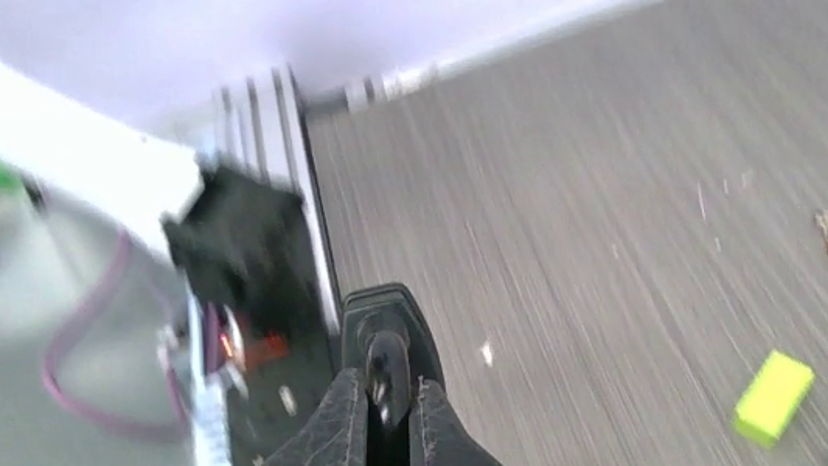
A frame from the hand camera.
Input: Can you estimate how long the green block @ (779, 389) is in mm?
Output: I'd put the green block @ (779, 389) at 55 millimeters.
